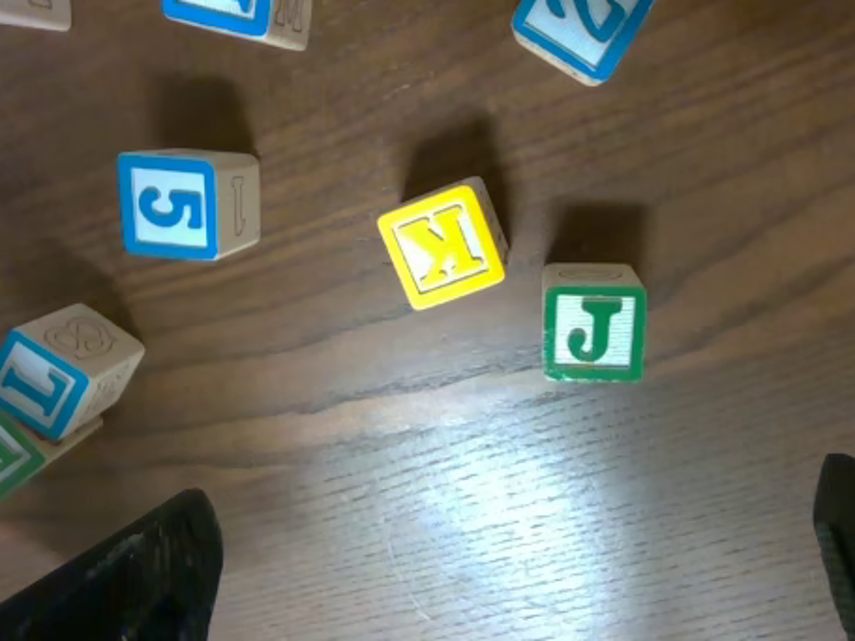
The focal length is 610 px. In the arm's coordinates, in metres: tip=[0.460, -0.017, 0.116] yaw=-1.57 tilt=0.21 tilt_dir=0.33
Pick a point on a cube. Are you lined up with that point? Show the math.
Cube: pixel (441, 231)
Going straight down, the gripper lands at: (521, 320)
Offset right in the picture ≈ -0.022 m
Offset up in the picture ≈ 0.035 m
Picture right, in the arm's axes = (cos(yaw), sin(yaw)) = (cos(-1.57), sin(-1.57)) = (0.001, -1.000)
Picture up, in the arm's axes = (-sin(yaw), cos(yaw)) = (1.000, 0.001)
Move = offset right × picture right + offset up × picture up = -0.022 × (0.001, -1.000) + 0.035 × (1.000, 0.001) = (0.035, 0.022) m
Target = tip + move = (0.460, -0.017) + (0.035, 0.022) = (0.495, 0.005) m
Length of the move = √(0.035² + 0.022²) = 0.041 m
Lined up (within 0.02 m)? 0.041 ≥ 0.02, so no
